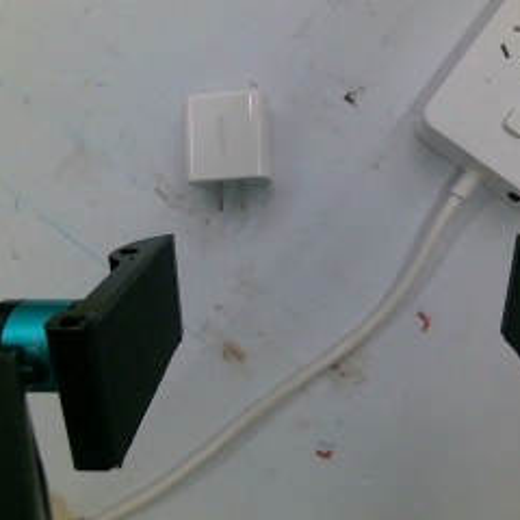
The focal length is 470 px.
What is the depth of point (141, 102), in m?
0.288
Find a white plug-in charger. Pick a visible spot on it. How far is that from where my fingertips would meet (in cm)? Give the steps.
Where the fingertips would meet: pixel (343, 268), depth: about 11.2 cm
White plug-in charger: pixel (226, 113), depth: about 26.4 cm
Forward = object depth - fingertip depth = 26.4 - 11.2 = 15.2 cm
Right of the fingertips: about -5.2 cm
Down from the fingertips: about -8.4 cm
Total distance = sqrt(forward^2 + right^2 + down^2) = sqrt(15.2^2 + (-5.2)^2 + (-8.4)^2) = 18.1 cm
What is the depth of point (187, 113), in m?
0.266
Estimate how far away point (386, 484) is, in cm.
27.0
